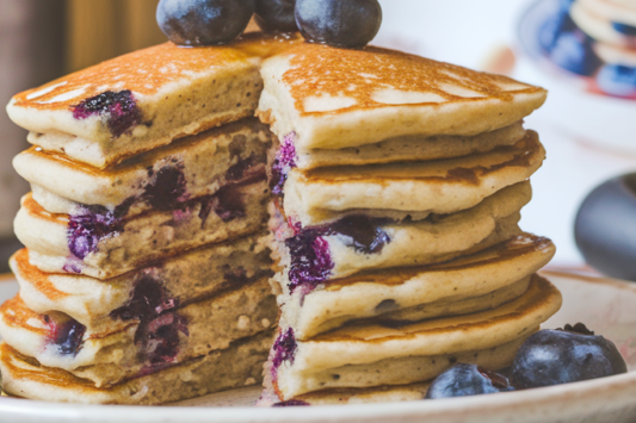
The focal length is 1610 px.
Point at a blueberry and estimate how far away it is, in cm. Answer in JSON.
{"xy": [563, 359], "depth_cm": 29.8}
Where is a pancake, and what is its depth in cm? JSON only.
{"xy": [144, 98], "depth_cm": 30.9}
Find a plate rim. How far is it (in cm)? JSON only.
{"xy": [244, 416], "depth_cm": 25.3}
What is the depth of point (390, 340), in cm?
29.5
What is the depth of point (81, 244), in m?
0.31
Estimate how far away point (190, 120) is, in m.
0.32
